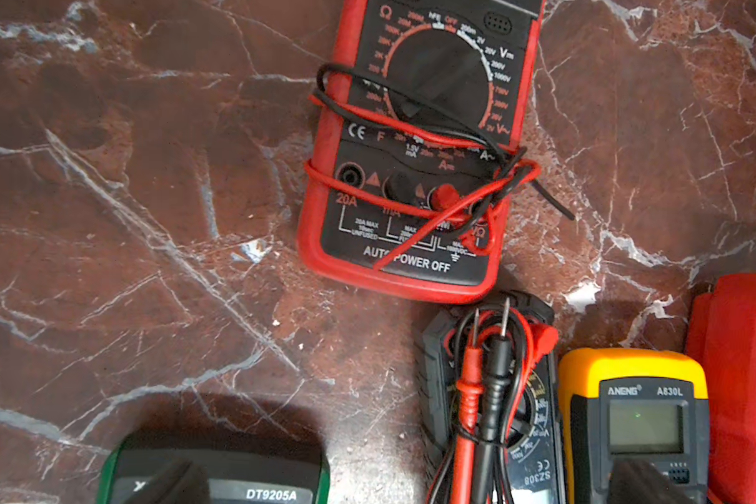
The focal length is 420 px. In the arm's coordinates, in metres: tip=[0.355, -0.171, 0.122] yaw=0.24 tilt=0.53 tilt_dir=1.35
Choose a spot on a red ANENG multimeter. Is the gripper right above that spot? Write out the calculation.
Red ANENG multimeter: pixel (433, 84)
Spot straight below the gripper: (347, 356)
Gap right in the picture ≈ 0.030 m
Gap up in the picture ≈ 0.110 m
Picture right, in the arm's axes = (cos(yaw), sin(yaw)) = (cos(0.24), sin(0.24)) = (0.971, 0.238)
Picture up, in the arm's axes = (-sin(yaw), cos(yaw)) = (-0.238, 0.971)
Move = gap right · picture right + gap up · picture up = 0.030 · (0.971, 0.238) + 0.110 · (-0.238, 0.971) = (0.003, 0.114) m
Target = tip + move = (0.355, -0.171) + (0.003, 0.114) = (0.358, -0.057) m
Distance to move = √(0.003² + 0.114²) = 0.114 m
Lined up (within 0.02 m)? 0.114 ≥ 0.02, so no
